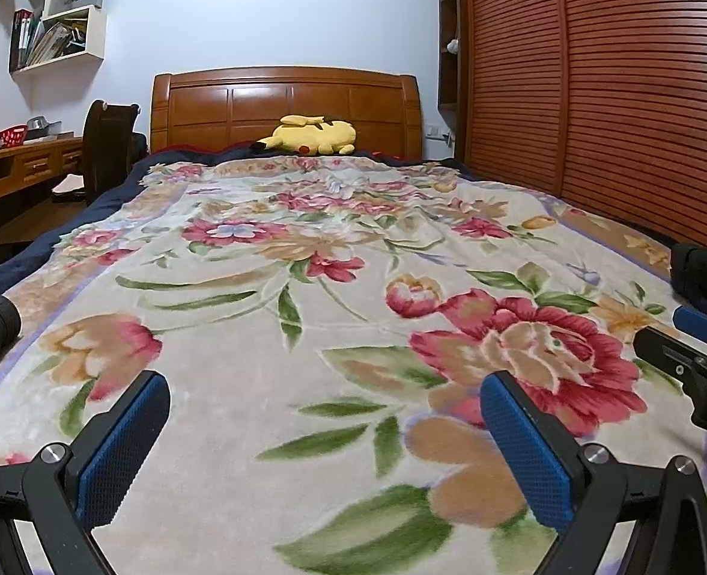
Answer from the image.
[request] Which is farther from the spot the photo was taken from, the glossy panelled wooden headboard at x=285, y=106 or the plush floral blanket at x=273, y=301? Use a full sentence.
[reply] Of the glossy panelled wooden headboard at x=285, y=106 and the plush floral blanket at x=273, y=301, the one sitting further away is the glossy panelled wooden headboard.
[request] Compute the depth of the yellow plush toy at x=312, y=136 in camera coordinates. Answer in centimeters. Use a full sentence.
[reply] The estimated depth of the yellow plush toy at x=312, y=136 from the camera is 156.2 cm.
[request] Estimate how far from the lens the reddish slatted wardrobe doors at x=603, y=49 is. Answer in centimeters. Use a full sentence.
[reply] Seen from the camera, the reddish slatted wardrobe doors at x=603, y=49 lies at a depth of 74.1 cm.
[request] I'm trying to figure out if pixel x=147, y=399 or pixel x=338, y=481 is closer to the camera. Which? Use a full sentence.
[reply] Depth-wise, of pixel x=147, y=399 and pixel x=338, y=481, the nearer is pixel x=147, y=399.
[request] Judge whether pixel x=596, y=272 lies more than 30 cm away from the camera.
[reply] Yes
